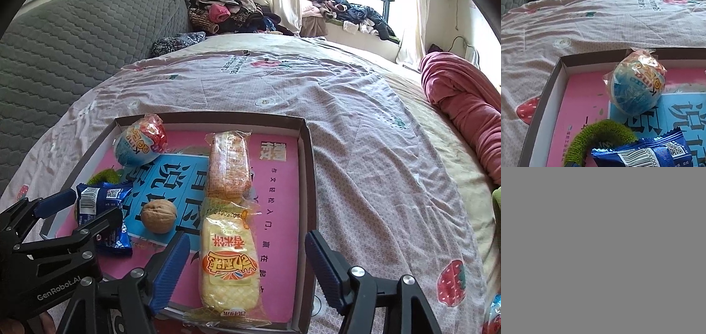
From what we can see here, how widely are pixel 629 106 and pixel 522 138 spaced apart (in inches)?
5.06

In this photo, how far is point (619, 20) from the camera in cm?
37.1

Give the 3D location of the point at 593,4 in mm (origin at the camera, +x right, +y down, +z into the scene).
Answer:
(-36, -225, 500)

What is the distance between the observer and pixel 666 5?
0.44m

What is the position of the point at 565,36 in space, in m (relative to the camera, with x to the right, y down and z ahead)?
(-0.076, -0.093, 0.353)

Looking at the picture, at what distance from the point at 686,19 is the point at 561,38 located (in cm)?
25.1

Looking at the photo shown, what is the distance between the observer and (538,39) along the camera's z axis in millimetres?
373

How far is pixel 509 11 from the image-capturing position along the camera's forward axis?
611mm

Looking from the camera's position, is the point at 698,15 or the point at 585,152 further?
the point at 698,15

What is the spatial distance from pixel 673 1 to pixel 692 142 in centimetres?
44.1

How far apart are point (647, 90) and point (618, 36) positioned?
0.18 metres

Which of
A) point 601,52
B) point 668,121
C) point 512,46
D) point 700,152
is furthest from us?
point 512,46

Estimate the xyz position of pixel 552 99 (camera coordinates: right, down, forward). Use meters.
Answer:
(-0.060, 0.017, 0.210)

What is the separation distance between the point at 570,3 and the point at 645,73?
1.586ft

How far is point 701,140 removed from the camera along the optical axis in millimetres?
152

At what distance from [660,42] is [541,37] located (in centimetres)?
23.8

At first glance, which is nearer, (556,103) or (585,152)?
(585,152)

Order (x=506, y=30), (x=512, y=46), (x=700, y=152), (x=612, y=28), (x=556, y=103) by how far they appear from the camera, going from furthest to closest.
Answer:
(x=506, y=30)
(x=512, y=46)
(x=612, y=28)
(x=556, y=103)
(x=700, y=152)

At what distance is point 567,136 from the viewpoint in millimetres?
185

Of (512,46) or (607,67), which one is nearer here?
(607,67)

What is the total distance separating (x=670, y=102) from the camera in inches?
7.66

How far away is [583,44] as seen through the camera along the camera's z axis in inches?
12.24

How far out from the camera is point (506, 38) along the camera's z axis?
0.43m
